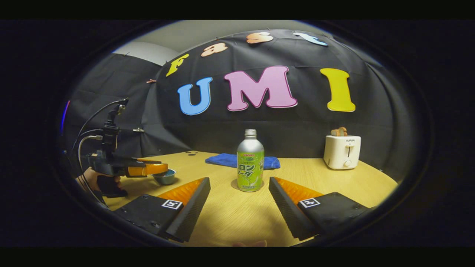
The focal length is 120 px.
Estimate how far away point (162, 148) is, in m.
0.777
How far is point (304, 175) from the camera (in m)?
0.353
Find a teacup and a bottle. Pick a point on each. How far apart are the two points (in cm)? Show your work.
Teacup: pixel (165, 178), depth ≈ 27.2 cm
Bottle: pixel (250, 162), depth ≈ 25.9 cm
Offset in the image plane ≈ 24.4 cm
Depth offset = 27.2 − 25.9 = 1.3 cm
Straight-line distance = √(offset in the image plane² + depth offset²) = √(24.4² + 1.3²) = 24.4 cm
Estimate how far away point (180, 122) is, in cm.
80.3
